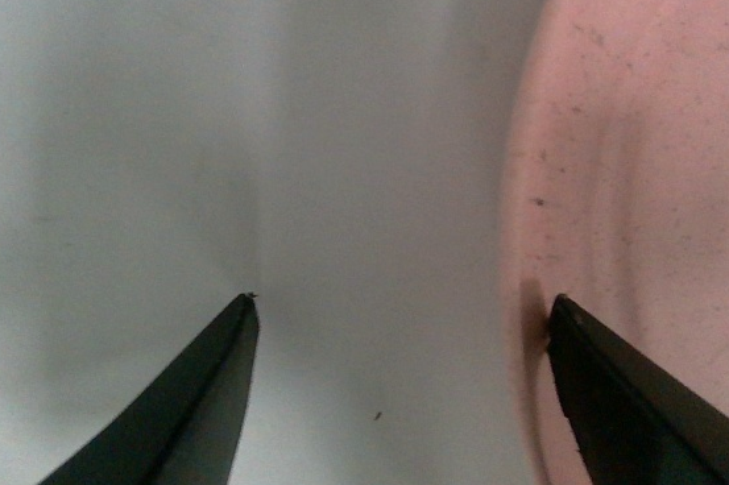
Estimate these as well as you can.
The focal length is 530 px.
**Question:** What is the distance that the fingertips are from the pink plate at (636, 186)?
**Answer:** The pink plate is 5.6 cm away.

